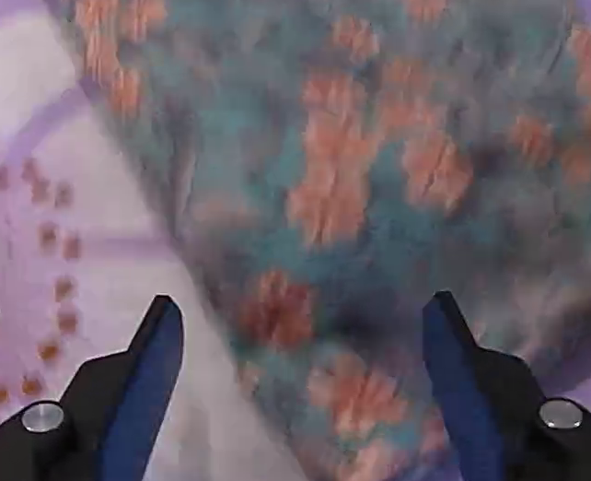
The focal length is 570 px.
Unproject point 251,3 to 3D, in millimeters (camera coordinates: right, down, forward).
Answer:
(-17, -90, 203)

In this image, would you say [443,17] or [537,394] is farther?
[443,17]

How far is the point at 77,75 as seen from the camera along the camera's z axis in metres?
0.20

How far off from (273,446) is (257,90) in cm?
10.5

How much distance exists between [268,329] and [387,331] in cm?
2.9

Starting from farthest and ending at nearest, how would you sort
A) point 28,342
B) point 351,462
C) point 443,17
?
point 443,17 → point 28,342 → point 351,462

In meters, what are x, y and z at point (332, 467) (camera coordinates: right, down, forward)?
(0.008, 0.049, 0.116)

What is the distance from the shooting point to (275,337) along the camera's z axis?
5.13 inches

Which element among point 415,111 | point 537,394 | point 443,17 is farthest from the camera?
point 443,17

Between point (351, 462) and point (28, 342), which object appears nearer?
point (351, 462)

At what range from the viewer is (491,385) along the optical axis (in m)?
0.09

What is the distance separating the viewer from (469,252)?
0.15m

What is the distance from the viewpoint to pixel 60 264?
0.15 metres

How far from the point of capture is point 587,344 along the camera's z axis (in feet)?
0.51

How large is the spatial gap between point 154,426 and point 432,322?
0.191 feet

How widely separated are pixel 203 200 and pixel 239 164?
0.01 metres

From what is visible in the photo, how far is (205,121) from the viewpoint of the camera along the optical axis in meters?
0.16

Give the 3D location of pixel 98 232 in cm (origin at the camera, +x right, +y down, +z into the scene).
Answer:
(-5.7, -0.1, 15.9)

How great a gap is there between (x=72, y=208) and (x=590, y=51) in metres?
0.21

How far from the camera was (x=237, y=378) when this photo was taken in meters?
0.14

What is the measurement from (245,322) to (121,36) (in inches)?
4.38

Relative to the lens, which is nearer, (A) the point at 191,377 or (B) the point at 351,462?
(B) the point at 351,462

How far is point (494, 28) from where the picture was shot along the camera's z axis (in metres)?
0.22
